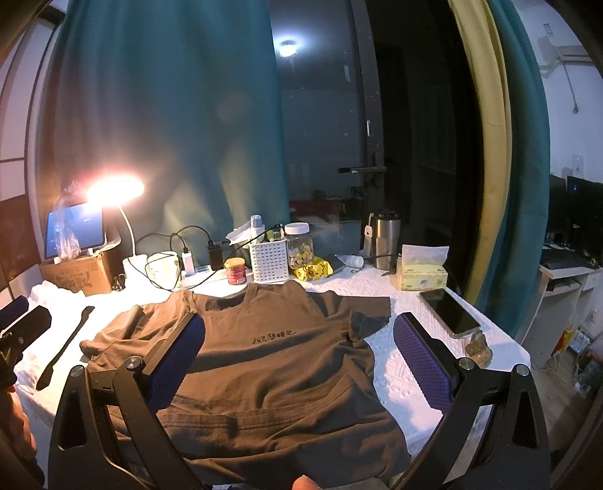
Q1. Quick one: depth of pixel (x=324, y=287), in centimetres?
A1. 57.4

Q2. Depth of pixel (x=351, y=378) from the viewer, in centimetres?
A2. 25.9

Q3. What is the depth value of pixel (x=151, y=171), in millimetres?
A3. 535

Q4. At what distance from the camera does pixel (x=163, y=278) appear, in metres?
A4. 0.589

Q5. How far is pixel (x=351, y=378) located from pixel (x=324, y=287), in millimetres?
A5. 322

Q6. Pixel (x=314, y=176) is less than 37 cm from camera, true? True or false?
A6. False

